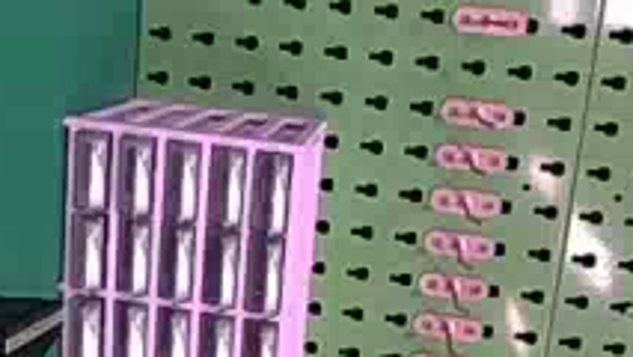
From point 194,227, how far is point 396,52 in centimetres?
27.9

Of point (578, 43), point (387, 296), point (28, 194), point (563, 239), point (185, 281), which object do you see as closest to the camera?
point (28, 194)

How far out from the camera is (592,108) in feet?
2.18

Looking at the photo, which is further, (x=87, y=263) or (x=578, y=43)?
(x=578, y=43)

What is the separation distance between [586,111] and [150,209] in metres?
0.46

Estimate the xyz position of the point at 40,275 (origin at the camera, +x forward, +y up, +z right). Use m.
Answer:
(0.592, -0.084, -0.244)

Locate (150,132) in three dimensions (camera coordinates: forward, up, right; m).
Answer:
(0.580, 0.042, -0.148)

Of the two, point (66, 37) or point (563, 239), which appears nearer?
point (66, 37)

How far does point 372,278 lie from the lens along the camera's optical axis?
747 mm

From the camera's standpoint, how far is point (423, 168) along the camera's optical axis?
70.7cm

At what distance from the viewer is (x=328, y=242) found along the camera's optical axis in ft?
2.44

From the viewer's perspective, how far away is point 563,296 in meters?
0.72

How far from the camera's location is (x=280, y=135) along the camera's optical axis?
1.998ft

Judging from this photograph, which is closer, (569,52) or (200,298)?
(200,298)

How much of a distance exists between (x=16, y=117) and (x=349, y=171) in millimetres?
345

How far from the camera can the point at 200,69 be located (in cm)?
71.5

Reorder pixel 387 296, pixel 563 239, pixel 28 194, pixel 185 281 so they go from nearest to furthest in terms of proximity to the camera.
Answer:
pixel 28 194, pixel 185 281, pixel 563 239, pixel 387 296

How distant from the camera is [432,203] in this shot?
0.72m

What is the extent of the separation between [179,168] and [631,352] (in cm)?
53.8

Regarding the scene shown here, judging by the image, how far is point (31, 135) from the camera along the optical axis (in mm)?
541

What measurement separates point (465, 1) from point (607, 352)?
42.7cm

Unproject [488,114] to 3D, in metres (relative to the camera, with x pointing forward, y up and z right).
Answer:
(0.683, 0.070, 0.187)
